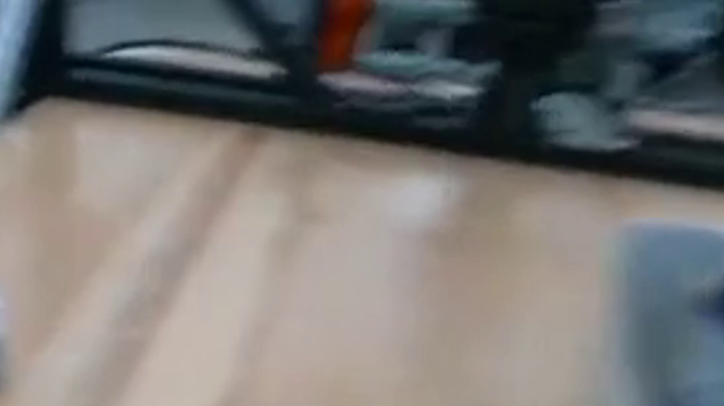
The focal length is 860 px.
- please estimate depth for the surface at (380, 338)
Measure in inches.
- Depth: 16.2 in.
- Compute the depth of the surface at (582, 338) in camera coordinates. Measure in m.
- The camera is 0.442 m from the surface at (582, 338).
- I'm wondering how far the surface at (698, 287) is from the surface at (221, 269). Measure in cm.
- Around 22.1 cm.
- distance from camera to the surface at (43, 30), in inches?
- 25.2 in from the camera.
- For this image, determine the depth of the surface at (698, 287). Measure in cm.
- I'd say 36.6 cm.
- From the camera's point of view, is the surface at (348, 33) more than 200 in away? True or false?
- False.
